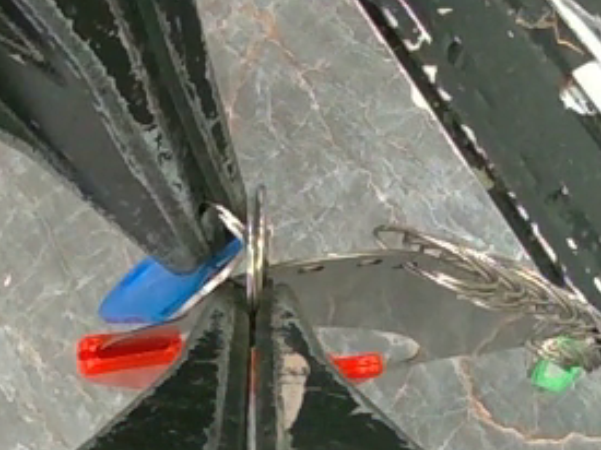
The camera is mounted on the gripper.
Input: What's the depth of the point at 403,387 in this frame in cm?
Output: about 38.7 centimeters
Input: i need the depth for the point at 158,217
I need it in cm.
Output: about 12.7 centimeters
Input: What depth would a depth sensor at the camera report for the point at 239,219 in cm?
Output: about 13.5 centimeters
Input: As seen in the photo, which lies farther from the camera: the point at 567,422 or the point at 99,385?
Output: the point at 99,385
